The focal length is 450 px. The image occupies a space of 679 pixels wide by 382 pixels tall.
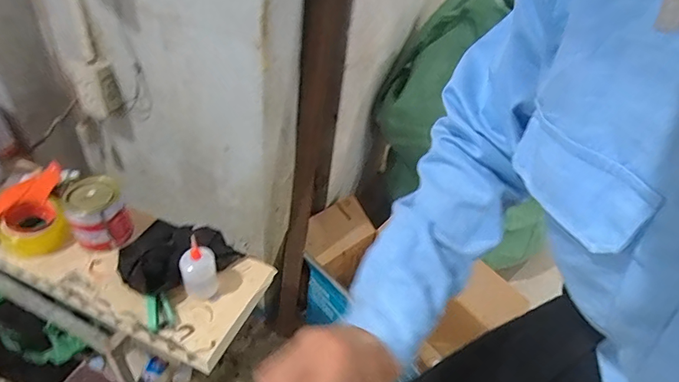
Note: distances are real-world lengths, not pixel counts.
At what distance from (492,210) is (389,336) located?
160 millimetres

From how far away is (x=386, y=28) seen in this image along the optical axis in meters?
1.187

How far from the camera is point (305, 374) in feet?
1.084

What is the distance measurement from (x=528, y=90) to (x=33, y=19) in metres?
1.161

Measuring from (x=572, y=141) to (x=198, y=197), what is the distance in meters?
0.911

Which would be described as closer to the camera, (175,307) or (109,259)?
(175,307)

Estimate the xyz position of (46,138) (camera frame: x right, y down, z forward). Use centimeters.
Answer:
(-70.7, -12.7, 107.5)

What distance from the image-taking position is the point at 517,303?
1.126 metres

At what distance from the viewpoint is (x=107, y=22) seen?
812mm

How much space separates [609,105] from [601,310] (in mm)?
157

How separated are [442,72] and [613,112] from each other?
1.024 meters

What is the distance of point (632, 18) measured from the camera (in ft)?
0.832

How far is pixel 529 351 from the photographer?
52.4 cm

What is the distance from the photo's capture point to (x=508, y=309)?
113.0cm

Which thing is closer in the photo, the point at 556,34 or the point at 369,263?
the point at 556,34

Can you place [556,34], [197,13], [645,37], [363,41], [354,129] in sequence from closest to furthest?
1. [645,37]
2. [556,34]
3. [197,13]
4. [363,41]
5. [354,129]

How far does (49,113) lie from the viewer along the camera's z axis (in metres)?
1.103

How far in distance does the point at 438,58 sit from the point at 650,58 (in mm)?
1043

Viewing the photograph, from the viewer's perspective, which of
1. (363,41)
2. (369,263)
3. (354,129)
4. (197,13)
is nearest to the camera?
(369,263)

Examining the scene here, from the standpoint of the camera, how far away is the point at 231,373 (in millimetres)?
1235

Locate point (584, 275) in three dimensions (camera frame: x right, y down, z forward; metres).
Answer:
(0.182, 0.063, 0.331)

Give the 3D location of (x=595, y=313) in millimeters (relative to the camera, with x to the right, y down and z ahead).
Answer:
(200, 96, 349)

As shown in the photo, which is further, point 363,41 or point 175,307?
point 363,41
